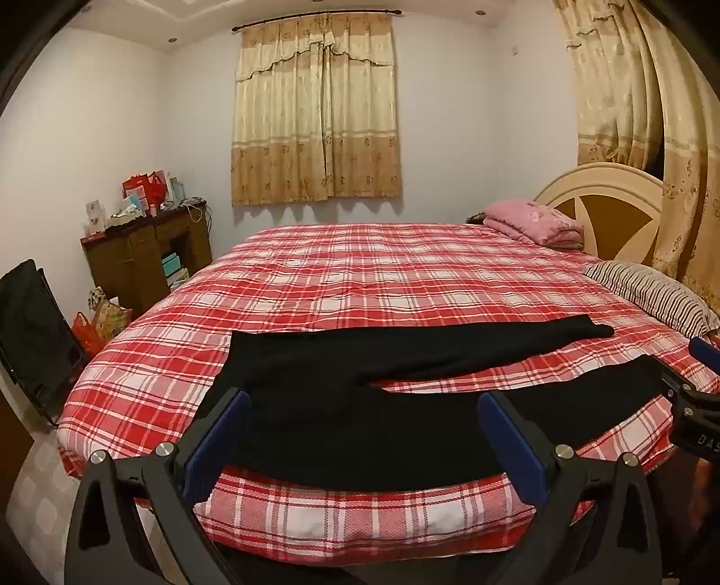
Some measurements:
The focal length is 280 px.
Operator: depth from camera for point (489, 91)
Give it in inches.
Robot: Roughly 70.2 in from the viewpoint.
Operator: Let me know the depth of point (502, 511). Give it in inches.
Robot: Maybe 9.2 in.
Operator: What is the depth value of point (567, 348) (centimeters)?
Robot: 45.5 cm from the camera.
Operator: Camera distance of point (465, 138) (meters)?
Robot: Close to 2.034 m.
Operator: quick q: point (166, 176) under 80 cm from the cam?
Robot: no
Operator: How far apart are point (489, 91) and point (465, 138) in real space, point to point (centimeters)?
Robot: Approximately 61.9 cm.
